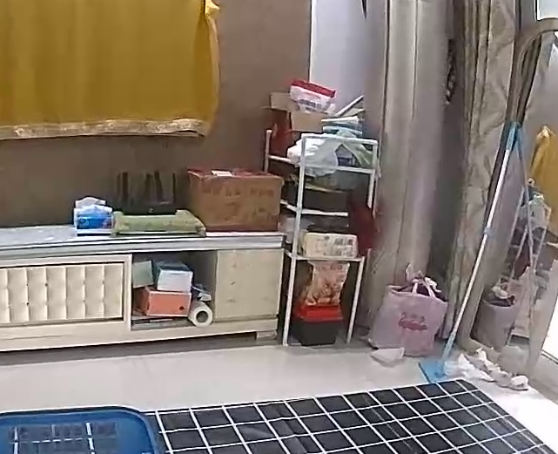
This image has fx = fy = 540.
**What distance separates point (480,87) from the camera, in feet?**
6.9

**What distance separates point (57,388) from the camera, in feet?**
5.0

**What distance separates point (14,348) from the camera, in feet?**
5.5

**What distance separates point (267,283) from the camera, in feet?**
6.7

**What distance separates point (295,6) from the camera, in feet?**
7.3

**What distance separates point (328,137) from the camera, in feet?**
6.6

